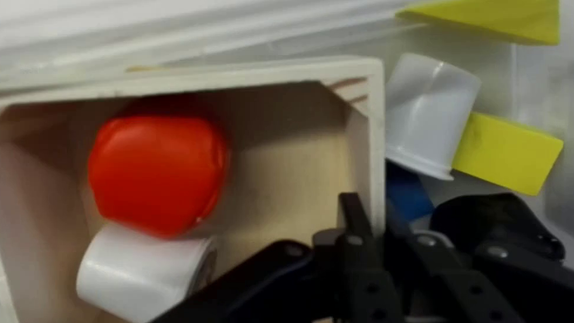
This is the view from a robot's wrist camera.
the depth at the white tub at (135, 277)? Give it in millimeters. around 166 millimeters
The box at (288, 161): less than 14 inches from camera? yes
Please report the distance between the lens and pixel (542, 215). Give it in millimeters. around 236 millimeters
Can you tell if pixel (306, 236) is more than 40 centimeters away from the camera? no
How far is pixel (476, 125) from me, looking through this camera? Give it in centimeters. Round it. around 21 centimeters
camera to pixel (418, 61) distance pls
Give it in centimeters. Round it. around 18 centimeters
